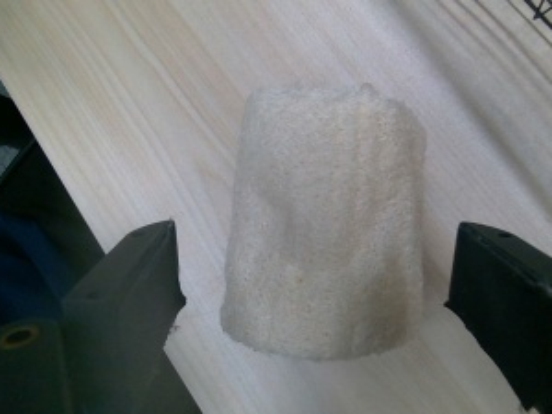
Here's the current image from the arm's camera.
Does a 8 centimetres opening suffice to grasp the sponge roll located at column 328, row 221 across its width?
A: Yes B: No
Answer: A
How far from the camera would you say the sponge roll located at column 328, row 221 is?
A: 11.0 centimetres B: 22.1 centimetres C: 15.6 centimetres
Answer: A
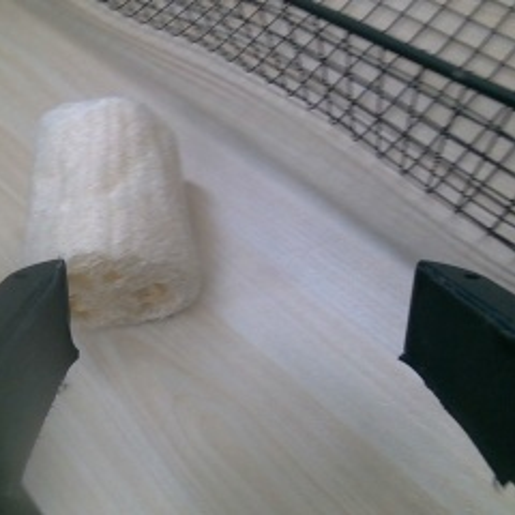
Does a 4 centimetres opening suffice to grasp the loofah located at column 112, row 202 across its width?
A: Yes B: No
Answer: B
How far from the camera would you say the loofah located at column 112, row 202 is?
A: 31.6 centimetres B: 16.1 centimetres
Answer: B
